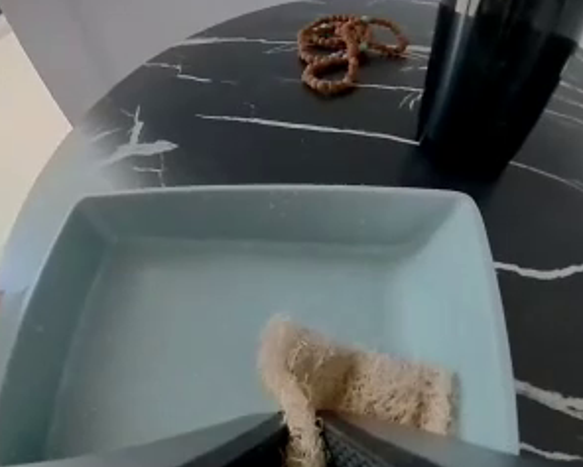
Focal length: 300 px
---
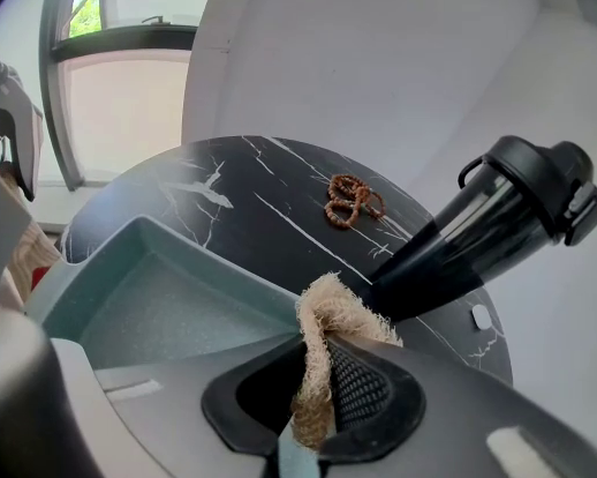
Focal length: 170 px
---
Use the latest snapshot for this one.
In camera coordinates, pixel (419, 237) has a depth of 14.4 cm.
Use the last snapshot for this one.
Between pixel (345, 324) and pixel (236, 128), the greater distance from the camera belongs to pixel (236, 128).
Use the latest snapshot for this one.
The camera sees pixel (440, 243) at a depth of 11.7 cm.
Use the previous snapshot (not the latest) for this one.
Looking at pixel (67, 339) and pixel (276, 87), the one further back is pixel (276, 87).
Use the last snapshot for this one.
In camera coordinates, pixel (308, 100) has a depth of 50.1 cm.
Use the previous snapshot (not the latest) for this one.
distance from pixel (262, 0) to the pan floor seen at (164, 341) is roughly 71.6 cm
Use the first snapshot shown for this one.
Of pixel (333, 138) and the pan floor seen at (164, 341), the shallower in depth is the pan floor seen at (164, 341).
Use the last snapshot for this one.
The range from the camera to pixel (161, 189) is 16.5 cm.
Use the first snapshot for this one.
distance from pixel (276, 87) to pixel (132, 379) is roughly 24.7 cm
